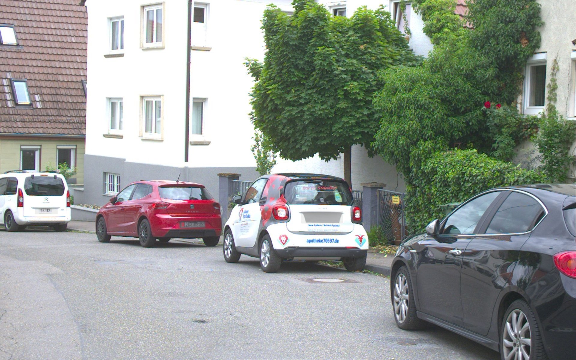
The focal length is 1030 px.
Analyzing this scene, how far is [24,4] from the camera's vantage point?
143 feet

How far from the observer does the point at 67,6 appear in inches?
1764

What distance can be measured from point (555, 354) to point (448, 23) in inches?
620

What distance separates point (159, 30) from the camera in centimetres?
3298

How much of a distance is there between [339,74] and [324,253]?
6088mm

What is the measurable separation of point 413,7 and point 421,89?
5.48 metres

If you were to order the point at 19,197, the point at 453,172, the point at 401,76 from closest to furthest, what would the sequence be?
the point at 453,172 < the point at 401,76 < the point at 19,197

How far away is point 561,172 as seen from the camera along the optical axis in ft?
53.7

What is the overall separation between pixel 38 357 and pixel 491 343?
363 cm

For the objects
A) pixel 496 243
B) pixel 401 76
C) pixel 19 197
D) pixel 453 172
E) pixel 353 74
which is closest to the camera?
pixel 496 243

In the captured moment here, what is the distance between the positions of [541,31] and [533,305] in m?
10.8

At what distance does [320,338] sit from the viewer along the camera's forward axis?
9303 millimetres

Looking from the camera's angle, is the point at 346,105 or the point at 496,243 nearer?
the point at 496,243

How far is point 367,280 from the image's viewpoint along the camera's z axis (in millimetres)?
15134

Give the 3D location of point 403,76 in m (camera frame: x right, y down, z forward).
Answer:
(2.13, -1.81, 18.69)

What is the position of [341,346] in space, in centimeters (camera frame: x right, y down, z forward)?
(49, 149, 901)

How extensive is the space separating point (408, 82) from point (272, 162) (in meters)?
8.33

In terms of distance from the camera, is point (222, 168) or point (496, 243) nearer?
point (496, 243)

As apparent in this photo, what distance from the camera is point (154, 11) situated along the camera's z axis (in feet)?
107

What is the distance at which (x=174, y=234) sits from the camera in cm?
2155

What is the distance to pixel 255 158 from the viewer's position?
106 feet

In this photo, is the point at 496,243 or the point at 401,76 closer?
the point at 496,243

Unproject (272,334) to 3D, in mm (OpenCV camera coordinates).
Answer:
(-129, 1461, 9575)
